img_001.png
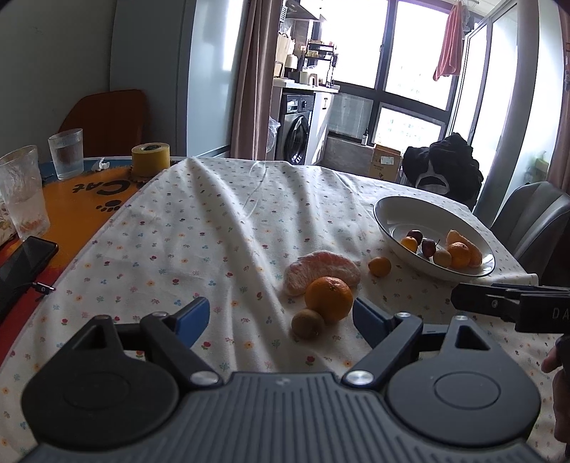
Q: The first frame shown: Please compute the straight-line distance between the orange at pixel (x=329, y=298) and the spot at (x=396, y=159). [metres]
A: 2.46
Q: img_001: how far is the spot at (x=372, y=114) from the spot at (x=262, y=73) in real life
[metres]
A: 1.84
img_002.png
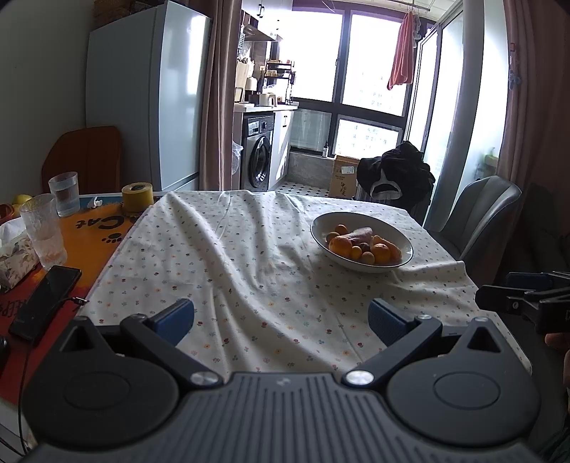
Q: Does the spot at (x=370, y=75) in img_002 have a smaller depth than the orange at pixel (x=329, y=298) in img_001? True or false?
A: false
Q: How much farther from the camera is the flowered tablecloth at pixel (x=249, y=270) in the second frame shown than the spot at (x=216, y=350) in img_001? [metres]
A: 0.23
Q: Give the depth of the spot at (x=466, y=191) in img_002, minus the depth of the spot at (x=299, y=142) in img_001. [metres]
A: -0.83
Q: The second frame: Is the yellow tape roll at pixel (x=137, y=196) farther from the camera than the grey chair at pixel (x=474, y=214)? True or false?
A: false
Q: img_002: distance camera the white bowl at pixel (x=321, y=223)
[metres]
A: 0.54
